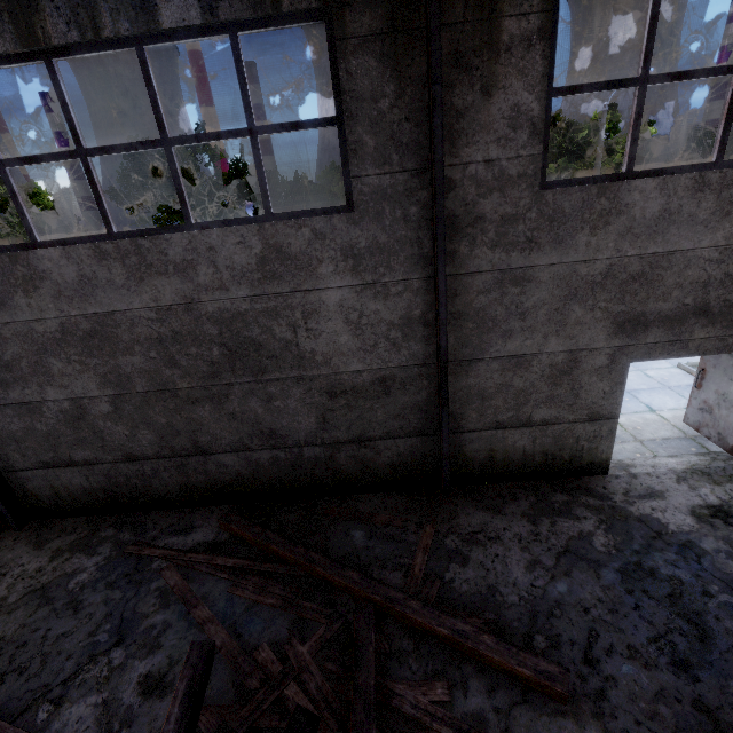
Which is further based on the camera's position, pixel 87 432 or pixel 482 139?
pixel 87 432

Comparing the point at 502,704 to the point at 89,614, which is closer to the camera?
the point at 502,704

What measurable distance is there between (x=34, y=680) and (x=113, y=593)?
1.12 m

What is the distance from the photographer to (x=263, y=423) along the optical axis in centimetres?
618

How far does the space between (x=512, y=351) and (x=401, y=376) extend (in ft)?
5.72

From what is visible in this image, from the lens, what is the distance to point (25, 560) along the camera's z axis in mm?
6227

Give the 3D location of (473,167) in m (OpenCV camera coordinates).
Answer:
(1.35, -2.51, 4.63)

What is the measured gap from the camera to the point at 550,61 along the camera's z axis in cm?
424

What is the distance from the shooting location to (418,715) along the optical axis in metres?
3.74

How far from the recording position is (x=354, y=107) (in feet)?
14.4

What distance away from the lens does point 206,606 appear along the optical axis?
16.9 feet

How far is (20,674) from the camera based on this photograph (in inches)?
181

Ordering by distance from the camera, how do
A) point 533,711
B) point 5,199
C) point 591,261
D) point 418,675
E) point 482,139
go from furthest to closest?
point 5,199
point 591,261
point 482,139
point 418,675
point 533,711

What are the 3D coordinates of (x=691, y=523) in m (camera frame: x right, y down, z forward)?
(4.87, 2.36, 5.50)

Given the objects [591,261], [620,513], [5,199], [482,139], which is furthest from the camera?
[5,199]

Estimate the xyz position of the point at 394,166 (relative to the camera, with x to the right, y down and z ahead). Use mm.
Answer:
(354, -2524, 4629)

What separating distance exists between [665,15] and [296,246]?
383ft

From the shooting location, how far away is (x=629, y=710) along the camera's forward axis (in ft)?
12.0

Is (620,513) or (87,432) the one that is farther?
(87,432)

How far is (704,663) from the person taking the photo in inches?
155

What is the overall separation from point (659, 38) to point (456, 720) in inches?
4651

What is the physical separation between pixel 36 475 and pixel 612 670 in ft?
30.1

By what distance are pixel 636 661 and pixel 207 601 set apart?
210 inches
